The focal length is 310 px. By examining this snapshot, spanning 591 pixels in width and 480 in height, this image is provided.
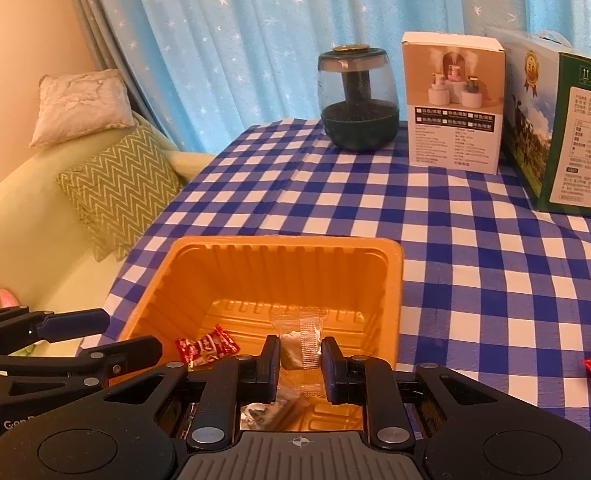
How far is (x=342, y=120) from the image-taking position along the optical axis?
0.46 meters

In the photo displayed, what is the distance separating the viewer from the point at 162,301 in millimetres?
261

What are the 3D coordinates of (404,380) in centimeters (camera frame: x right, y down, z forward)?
(3.2, 4.0, 8.1)

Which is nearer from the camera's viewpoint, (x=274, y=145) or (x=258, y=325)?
(x=258, y=325)

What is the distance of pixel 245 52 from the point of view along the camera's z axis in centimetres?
78.8

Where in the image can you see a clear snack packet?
(301, 335)

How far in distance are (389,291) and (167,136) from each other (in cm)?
124.8

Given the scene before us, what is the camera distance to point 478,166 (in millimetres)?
384

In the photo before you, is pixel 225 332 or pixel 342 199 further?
pixel 342 199

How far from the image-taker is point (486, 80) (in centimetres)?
30.4

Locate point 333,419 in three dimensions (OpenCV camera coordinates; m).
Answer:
(0.028, 0.130, 0.203)

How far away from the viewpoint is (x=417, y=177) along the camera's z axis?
0.40 meters

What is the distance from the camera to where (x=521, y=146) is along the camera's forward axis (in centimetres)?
34.3

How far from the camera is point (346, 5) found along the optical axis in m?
0.56

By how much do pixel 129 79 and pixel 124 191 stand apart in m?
0.54

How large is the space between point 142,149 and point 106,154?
14.4cm

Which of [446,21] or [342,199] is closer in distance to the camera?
[342,199]

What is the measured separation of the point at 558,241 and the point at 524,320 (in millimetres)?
127
